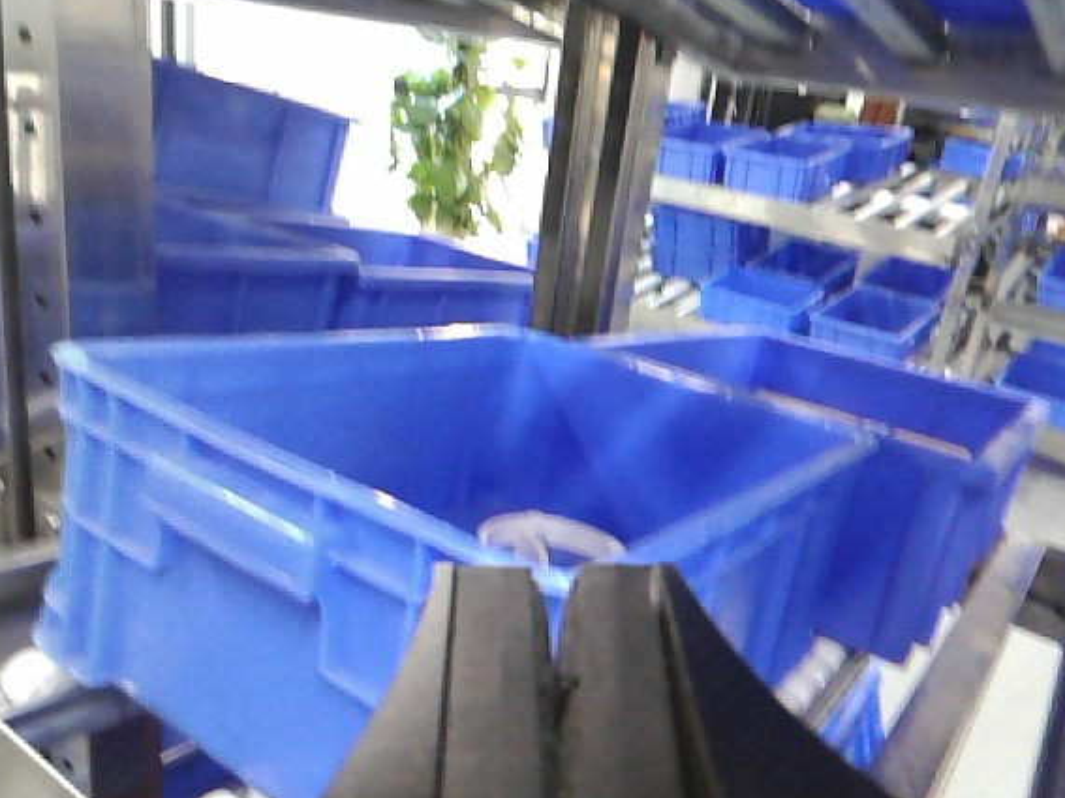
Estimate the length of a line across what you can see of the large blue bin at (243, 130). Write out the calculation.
Actual size ≈ 15.5 cm
Edges: (228, 199), (253, 89)
Size in pixels = √((253 - 228)² + (199 - 89)²) = 113 px
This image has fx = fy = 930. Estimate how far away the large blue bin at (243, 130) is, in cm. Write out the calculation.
Distance = focal length × actual size / size in pixels = 930 × 15.5 / 113 = 127.6 cm
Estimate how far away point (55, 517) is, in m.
0.602
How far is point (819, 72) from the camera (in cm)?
99.2
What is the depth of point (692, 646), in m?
0.096
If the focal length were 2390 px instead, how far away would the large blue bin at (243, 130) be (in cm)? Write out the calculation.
Distance = focal length × actual size / size in pixels = 2390 × 15.5 / 113 = 327.8 cm
